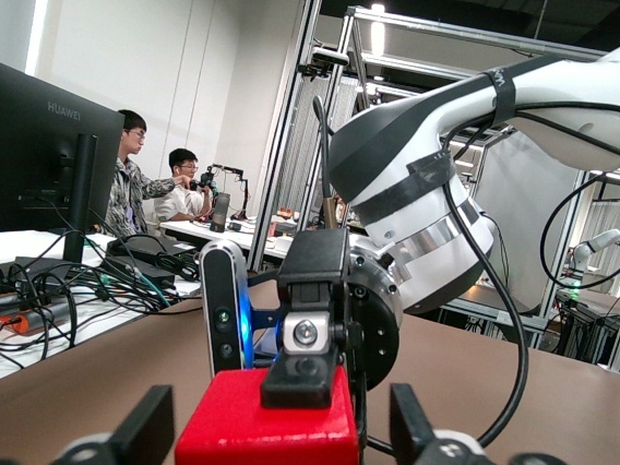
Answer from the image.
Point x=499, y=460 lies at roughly 61 centimetres from the camera.
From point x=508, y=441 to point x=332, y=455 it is 70 centimetres.
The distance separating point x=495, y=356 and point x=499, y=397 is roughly 32 centimetres.
